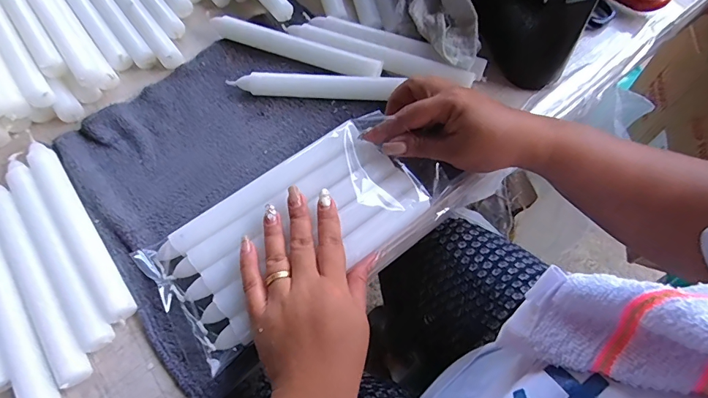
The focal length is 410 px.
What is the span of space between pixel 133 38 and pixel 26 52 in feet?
0.320

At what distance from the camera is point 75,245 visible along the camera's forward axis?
339 millimetres

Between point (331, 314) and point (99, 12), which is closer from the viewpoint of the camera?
point (331, 314)

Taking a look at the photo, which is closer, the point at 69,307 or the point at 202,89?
the point at 69,307

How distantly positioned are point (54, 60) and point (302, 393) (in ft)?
1.298

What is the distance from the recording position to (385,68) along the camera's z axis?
1.404 feet

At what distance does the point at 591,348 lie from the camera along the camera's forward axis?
212 mm

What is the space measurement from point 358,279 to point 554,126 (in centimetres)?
19.4

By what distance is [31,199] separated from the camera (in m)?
0.357

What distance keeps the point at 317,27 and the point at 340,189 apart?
201 mm

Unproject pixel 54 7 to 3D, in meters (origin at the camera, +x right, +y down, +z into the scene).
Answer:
(-0.327, -0.209, 0.450)

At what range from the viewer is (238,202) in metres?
0.348

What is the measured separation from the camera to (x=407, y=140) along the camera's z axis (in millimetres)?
341

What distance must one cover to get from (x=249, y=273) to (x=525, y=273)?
0.326 metres

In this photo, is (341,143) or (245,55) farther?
(245,55)

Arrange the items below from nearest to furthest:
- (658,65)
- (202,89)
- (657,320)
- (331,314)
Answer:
1. (657,320)
2. (331,314)
3. (202,89)
4. (658,65)

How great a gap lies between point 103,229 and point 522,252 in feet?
1.486

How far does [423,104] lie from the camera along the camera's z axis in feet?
1.086

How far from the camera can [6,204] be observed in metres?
0.356

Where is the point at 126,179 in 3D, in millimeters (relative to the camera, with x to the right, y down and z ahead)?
(-209, -18, 377)

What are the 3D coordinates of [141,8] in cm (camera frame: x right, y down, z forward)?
(-24.0, -21.5, 46.5)

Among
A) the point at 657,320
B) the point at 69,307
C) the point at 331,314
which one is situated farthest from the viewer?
the point at 69,307

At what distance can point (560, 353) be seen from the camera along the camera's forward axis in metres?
0.221
